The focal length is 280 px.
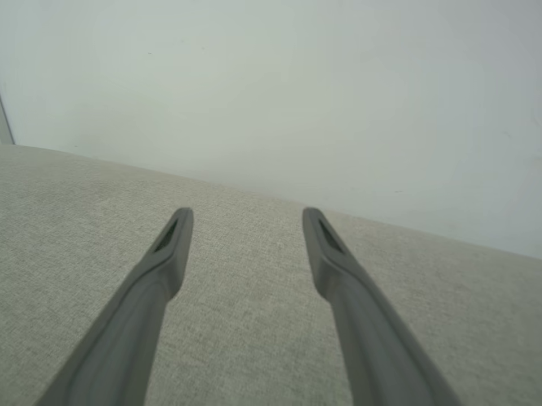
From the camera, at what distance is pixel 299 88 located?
0.46 m

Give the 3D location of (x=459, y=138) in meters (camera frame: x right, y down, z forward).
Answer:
(0.276, -0.094, 0.421)

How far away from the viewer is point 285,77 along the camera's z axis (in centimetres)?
45.5

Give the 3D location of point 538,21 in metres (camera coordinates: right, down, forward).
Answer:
(0.333, -0.225, 0.343)

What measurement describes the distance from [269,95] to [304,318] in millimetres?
398

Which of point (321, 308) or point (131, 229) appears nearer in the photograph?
point (321, 308)

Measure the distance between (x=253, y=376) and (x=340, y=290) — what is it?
0.09 metres

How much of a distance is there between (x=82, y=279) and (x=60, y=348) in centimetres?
5.2

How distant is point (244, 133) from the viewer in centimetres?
51.6

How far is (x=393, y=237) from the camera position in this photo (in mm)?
290

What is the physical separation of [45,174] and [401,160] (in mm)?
521

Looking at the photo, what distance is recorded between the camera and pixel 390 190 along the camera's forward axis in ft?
1.57

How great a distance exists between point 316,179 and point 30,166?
0.45 meters

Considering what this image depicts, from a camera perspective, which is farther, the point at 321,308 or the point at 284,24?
the point at 284,24

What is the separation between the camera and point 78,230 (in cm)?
22.3

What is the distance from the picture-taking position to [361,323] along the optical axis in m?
0.07

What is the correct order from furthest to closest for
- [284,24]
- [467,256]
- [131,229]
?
[284,24]
[467,256]
[131,229]

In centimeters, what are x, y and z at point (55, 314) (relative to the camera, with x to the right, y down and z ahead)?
(-12.8, 6.7, 14.9)

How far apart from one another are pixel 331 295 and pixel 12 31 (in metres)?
0.94

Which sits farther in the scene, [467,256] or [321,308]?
[467,256]

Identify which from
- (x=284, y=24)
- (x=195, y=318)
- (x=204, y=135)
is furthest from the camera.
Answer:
(x=204, y=135)

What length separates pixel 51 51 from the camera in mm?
573

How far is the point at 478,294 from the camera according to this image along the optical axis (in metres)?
0.22
